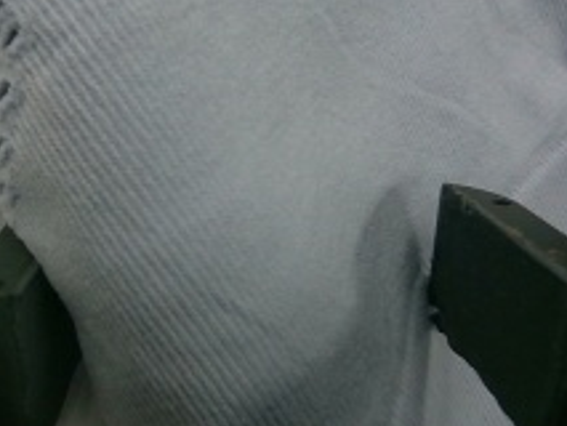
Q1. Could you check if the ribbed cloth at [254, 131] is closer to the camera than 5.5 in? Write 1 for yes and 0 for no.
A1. 1

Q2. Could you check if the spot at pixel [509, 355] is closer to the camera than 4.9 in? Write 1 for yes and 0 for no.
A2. 1

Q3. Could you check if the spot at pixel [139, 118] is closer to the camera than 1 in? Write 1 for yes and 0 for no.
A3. 0

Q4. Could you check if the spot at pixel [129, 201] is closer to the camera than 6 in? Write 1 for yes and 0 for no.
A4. 1

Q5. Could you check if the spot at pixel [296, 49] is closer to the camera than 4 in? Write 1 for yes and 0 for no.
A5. 1

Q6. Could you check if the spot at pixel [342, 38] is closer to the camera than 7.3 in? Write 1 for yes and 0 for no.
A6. 1

